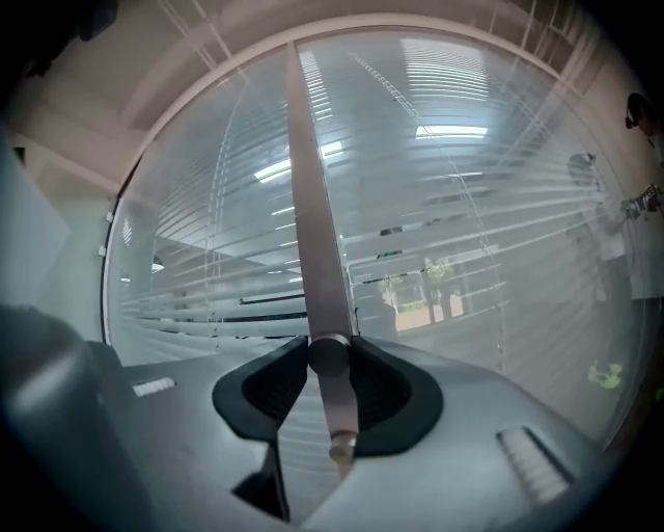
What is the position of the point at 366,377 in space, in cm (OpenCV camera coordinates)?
(2.1, 6.6, 7.5)

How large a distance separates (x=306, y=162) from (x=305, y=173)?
0.038 ft

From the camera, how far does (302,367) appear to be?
0.094 metres

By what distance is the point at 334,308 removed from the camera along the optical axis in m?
0.104

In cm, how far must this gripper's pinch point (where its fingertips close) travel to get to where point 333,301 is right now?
2.7

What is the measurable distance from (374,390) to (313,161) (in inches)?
6.65

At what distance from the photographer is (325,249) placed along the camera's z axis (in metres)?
0.110

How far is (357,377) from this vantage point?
83mm

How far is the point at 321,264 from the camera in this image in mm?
109

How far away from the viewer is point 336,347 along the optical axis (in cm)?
9.4

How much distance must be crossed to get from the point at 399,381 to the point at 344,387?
6.0 cm

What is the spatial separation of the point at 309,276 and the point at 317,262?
1.2cm

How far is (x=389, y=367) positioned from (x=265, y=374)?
0.187 ft

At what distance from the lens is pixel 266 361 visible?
65 millimetres

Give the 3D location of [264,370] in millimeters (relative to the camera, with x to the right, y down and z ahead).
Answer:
(-30, 49, 59)

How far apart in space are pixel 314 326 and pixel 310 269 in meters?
0.040

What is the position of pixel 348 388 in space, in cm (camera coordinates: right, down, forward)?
(1.3, 9.1, 9.4)

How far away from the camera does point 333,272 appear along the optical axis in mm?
107

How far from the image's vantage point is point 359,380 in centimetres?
8.1
